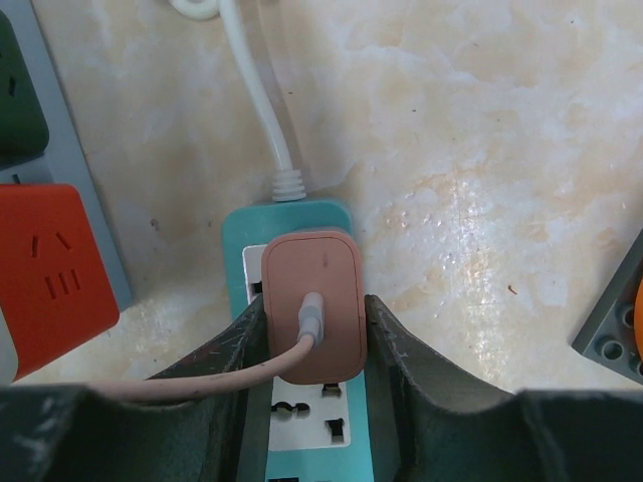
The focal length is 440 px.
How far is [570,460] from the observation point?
3.2cm

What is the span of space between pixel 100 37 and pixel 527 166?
19.2 centimetres

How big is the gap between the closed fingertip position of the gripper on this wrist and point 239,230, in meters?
0.042

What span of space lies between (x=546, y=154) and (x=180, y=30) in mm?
163

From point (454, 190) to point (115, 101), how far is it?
15.4cm

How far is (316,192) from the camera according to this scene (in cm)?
19.0

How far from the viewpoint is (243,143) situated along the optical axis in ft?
0.625

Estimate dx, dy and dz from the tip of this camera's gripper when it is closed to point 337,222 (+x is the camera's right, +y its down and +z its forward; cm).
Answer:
(0.6, -2.8, 1.0)

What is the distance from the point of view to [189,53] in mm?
188

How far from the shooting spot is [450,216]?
0.185m

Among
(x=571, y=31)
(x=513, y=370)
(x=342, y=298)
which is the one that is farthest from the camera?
(x=513, y=370)

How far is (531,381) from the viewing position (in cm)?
19.0

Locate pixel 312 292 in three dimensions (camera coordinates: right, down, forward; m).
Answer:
(-0.002, 0.015, 0.129)

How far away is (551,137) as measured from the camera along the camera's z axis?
17.6 cm

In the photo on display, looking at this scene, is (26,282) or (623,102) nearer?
(26,282)

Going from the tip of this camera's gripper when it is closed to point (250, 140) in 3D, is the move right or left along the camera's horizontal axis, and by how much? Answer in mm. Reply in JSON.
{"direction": "left", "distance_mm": 31}

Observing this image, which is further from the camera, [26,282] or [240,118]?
[240,118]

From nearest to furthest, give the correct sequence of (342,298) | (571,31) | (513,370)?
(342,298) < (571,31) < (513,370)

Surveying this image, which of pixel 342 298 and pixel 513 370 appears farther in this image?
pixel 513 370

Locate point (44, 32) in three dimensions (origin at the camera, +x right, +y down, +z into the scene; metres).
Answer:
(-0.122, -0.092, 0.193)

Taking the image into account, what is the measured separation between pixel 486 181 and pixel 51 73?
0.631ft

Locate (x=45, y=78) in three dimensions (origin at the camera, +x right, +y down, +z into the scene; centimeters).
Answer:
(-11.6, -6.8, 18.4)

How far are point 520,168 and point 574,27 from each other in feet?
0.191

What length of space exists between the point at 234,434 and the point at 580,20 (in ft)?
0.633

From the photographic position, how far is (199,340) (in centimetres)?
20.5

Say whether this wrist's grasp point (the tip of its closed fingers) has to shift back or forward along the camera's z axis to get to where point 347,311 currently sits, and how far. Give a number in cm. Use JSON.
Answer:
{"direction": "back", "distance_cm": 2.0}

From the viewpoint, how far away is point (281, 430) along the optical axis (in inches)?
6.81
